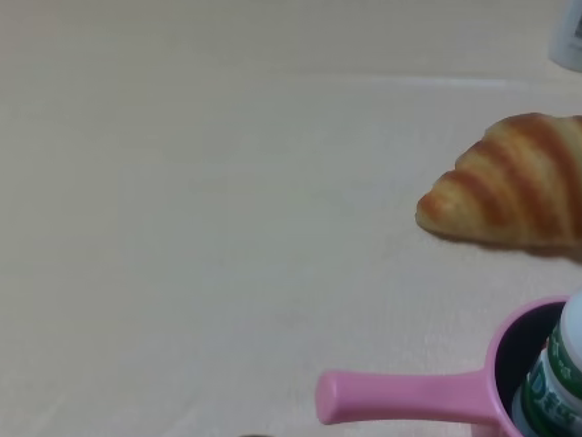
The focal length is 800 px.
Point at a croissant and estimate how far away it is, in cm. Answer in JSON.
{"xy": [544, 180], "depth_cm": 39.6}
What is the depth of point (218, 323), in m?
0.393
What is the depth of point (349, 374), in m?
0.307
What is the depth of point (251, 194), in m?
0.443
